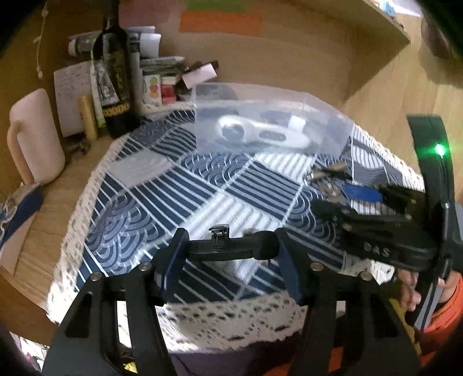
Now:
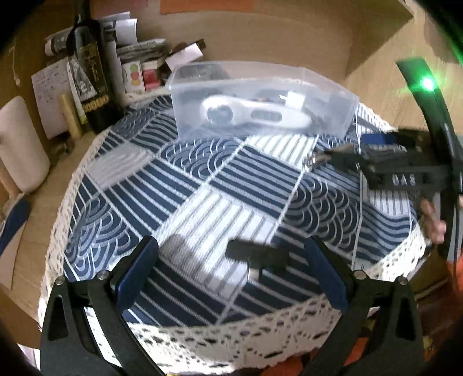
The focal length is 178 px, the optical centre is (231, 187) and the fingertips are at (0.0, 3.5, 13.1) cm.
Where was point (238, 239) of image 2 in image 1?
[250, 234]
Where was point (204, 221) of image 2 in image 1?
[221, 219]
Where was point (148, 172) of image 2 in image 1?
[170, 177]
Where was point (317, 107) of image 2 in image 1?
[316, 129]
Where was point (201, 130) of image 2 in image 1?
[214, 144]
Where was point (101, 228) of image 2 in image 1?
[130, 220]
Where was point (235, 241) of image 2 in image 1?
[247, 235]
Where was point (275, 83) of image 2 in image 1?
[280, 106]
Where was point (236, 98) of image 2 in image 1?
[247, 119]
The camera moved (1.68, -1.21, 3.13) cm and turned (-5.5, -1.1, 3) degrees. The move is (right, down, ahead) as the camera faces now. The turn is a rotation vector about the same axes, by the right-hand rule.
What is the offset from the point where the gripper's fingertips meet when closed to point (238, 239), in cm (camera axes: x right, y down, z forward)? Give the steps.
Same point in image 1: (250, 234)
Lens distortion: small
Corrected for the turn = (250, 234) rotated by (5.5, 1.1, -3) degrees = (255, 215)
Shift in y = 215 - 239 = -24 px
Pixels from centre = 215 - 187 = 28 px
Depth = (focal length * move down - pixels from centre * move ahead) / shift = (178 * (-1.21) - 28 * 3.13) / (-24) = (-215.38 - 87.64) / (-24) = -303.02 / (-24) = 12.6 cm
Right of the camera = (x - centre x) * depth / focal length = (238 - 231) * 12.6 / 178 = 0.5 cm
Down from the camera = (y - centre y) * depth / focal length = (239 - 187) * 12.6 / 178 = 3.7 cm
From the fingertips = (right, down, depth) - fingertips = (0.5, 3.7, 12.6) - (0.0, 3.5, 13.1) = (0.5, 0.2, -0.5) cm
Between the fingers? yes
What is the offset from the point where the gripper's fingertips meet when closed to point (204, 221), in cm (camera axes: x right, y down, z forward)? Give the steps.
Same point in image 1: (221, 219)
Lens distortion: small
Corrected for the turn = (221, 219) rotated by (5.5, 1.1, -3) degrees = (226, 202)
Shift in x = 226 - 204 = 22 px
Pixels from centre = 226 - 231 = -5 px
Depth = (focal length * move right - pixels from centre * move ahead) / shift = (178 * 1.68 - (-5) * 3.13) / 22 = (299.04 - (-15.65)) / 22 = 314.69 / 22 = 14.3 cm
Right of the camera = (x - centre x) * depth / focal length = (204 - 231) * 14.3 / 178 = -2.2 cm
Down from the camera = (y - centre y) * depth / focal length = (221 - 187) * 14.3 / 178 = 2.7 cm
From the fingertips = (right, down, depth) - fingertips = (-2.2, 2.7, 14.3) - (0.0, 3.5, 13.1) = (-2.2, -0.8, 1.2) cm
Between the fingers? maybe
